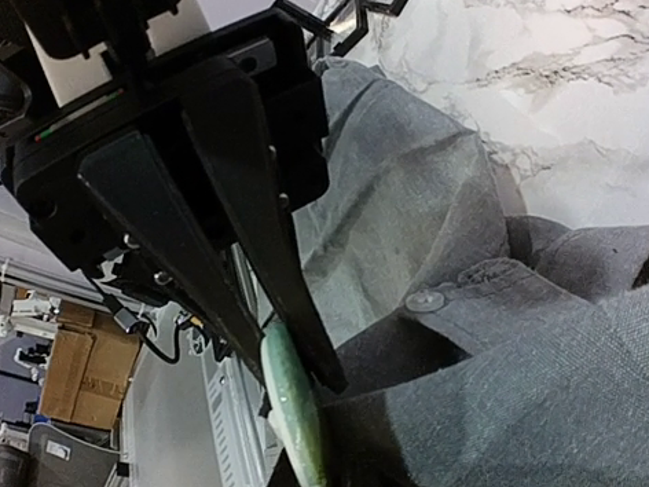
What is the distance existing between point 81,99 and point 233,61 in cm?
4.7

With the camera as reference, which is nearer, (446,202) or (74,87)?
(74,87)

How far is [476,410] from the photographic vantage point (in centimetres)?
8.7

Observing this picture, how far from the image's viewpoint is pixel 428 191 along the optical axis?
0.731 ft

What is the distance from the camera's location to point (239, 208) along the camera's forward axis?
10.6 centimetres

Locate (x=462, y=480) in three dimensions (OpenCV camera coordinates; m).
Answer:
(0.028, 0.048, 0.084)

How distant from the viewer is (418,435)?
9.0cm

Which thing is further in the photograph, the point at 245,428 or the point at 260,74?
the point at 245,428

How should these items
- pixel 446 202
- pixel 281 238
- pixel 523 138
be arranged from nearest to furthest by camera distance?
pixel 281 238 < pixel 446 202 < pixel 523 138

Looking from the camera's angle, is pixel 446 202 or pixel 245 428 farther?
pixel 245 428

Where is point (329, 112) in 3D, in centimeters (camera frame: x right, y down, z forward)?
(0.3, -7.9, 27.6)

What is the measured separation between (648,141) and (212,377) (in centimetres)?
49.9

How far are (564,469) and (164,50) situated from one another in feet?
0.492

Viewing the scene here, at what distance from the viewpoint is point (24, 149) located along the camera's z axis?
0.113m

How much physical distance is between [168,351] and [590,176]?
656mm

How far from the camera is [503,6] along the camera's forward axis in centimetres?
27.6

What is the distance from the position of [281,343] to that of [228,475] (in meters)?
0.412

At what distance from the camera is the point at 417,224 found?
8.97 inches

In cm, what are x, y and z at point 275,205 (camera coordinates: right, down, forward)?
(-1.1, -0.9, 10.6)

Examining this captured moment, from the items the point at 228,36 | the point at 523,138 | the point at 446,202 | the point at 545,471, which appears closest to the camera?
the point at 545,471

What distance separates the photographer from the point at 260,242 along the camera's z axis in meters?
0.104

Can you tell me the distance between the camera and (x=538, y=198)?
22.4 cm

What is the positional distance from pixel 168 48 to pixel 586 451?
0.492ft
